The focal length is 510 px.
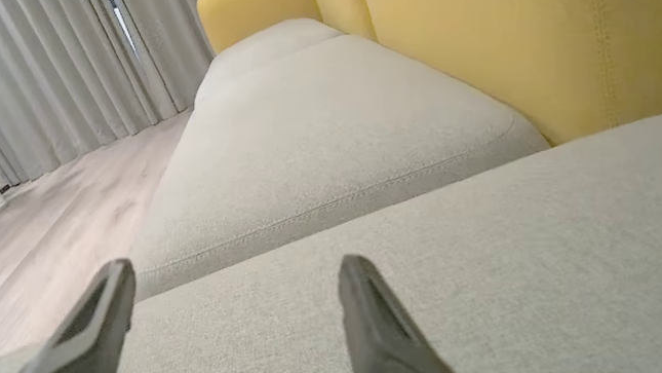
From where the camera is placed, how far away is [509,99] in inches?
28.79

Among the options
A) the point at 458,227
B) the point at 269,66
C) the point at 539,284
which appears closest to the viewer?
the point at 539,284

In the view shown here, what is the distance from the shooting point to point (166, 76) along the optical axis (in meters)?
3.535

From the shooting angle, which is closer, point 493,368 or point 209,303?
point 493,368

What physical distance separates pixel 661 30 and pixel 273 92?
0.694 meters

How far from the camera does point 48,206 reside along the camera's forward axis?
8.394 ft

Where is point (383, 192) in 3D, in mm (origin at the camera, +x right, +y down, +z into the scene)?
(57, 8, 605)

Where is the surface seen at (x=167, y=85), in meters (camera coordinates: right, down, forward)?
(-1.164, -0.727, 3.557)

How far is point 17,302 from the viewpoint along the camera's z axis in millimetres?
1531

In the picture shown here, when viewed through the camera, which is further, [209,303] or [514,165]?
[514,165]

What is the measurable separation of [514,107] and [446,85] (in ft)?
0.358

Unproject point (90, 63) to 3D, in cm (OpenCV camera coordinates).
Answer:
(-168.8, -88.5, 342.0)

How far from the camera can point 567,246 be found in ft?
1.081

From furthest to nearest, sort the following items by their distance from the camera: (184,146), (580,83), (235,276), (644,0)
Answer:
(184,146)
(580,83)
(644,0)
(235,276)

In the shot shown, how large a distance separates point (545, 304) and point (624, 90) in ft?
1.220

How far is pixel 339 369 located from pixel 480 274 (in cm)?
10.6

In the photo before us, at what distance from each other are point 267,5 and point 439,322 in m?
2.584

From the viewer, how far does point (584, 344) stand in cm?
25.6

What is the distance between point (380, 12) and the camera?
4.591 ft

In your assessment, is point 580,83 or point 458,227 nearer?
point 458,227

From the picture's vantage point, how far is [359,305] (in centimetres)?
9.5

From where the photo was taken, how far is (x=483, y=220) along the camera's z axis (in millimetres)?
387

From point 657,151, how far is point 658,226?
11.5 centimetres
